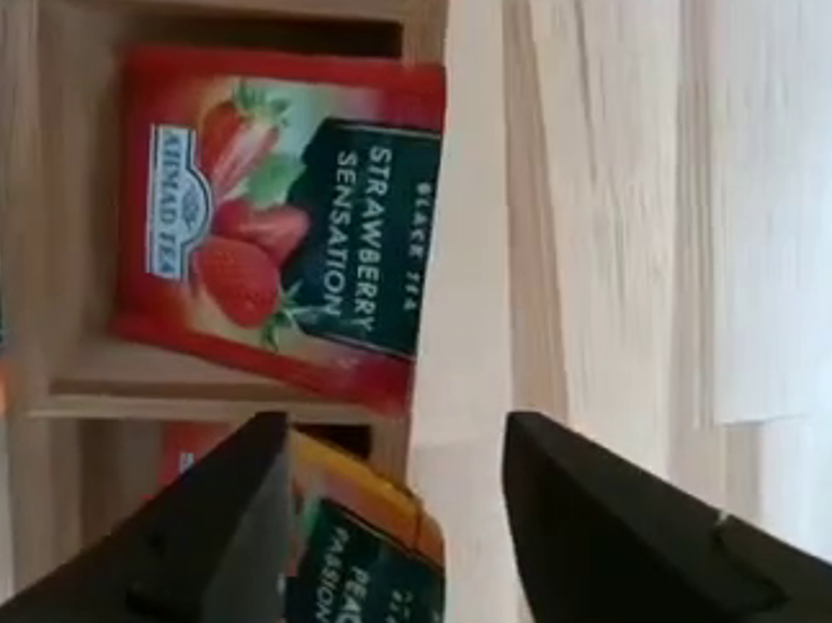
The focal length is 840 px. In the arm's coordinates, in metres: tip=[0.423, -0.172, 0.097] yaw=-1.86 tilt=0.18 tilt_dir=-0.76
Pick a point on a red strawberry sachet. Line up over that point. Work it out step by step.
Red strawberry sachet: at (279, 222)
Spot straight below the gripper: (364, 339)
Gap right in the image ≈ -0.016 m
Gap up in the image ≈ 0.021 m
Image right, in the arm's axes = (cos(yaw), sin(yaw)) = (cos(-1.86), sin(-1.86)) = (-0.285, -0.958)
Image up, in the arm's axes = (-sin(yaw), cos(yaw)) = (0.958, -0.285)
Move = gap right · image right + gap up · image up = -0.016 · (-0.285, -0.958) + 0.021 · (0.958, -0.285) = (0.025, 0.009) m
New position = tip + move = (0.423, -0.172) + (0.025, 0.009) = (0.448, -0.163) m
Distance to move = √(0.025² + 0.009²) = 0.027 m
Lined up to begin with (within 0.02 m)? 0.027 ≥ 0.02, so no
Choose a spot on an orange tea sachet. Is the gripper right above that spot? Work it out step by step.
Orange tea sachet: at (356, 583)
Spot straight below the gripper: (364, 339)
Gap right in the image ≈ -0.003 m
Gap up in the image ≈ -0.048 m
Image right, in the arm's axes = (cos(yaw), sin(yaw)) = (cos(-1.86), sin(-1.86)) = (-0.285, -0.958)
Image up, in the arm's axes = (-sin(yaw), cos(yaw)) = (0.958, -0.285)
Move = gap right · image right + gap up · image up = -0.003 · (-0.285, -0.958) + (-0.048) · (0.958, -0.285) = (-0.045, 0.017) m
New position = tip + move = (0.423, -0.172) + (-0.045, 0.017) = (0.378, -0.155) m
Distance to move = √((-0.045)² + 0.017²) = 0.048 m
Lined up (within 0.02 m)? 0.048 ≥ 0.02, so no
